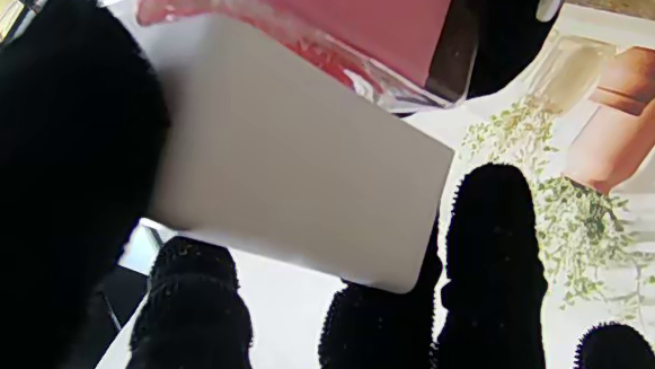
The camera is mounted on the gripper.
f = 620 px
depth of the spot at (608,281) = 59 centimetres
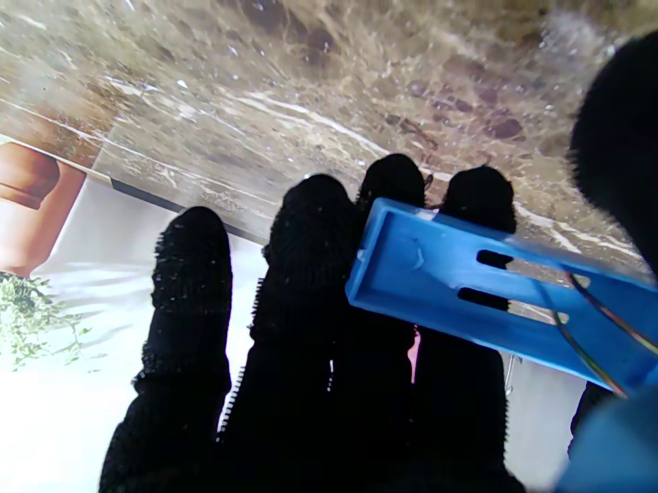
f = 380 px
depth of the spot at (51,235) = 53 centimetres
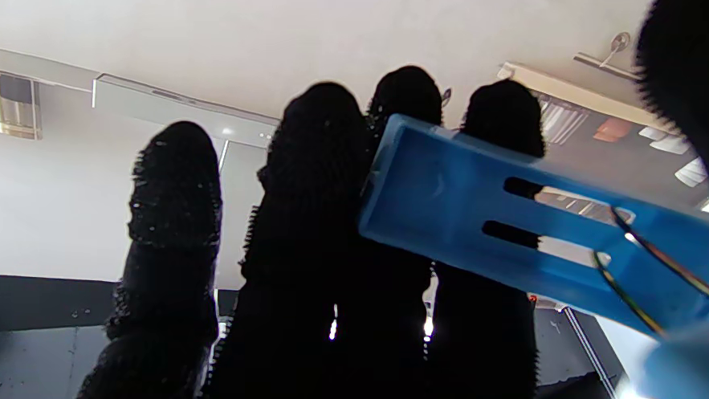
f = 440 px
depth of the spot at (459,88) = 68 centimetres
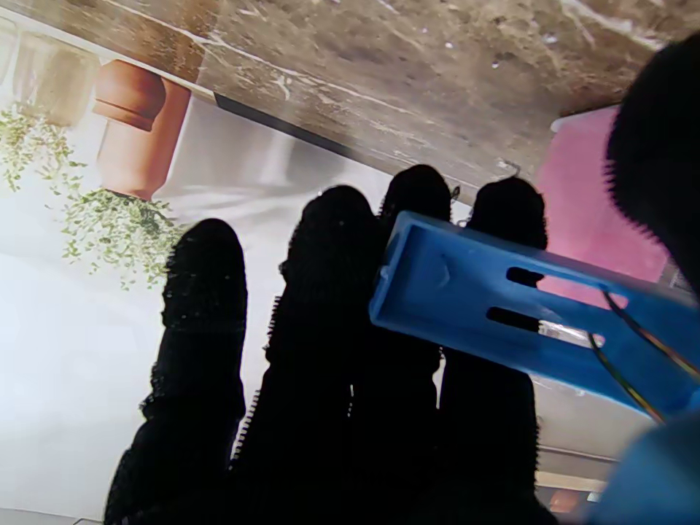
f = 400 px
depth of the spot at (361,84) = 28 centimetres
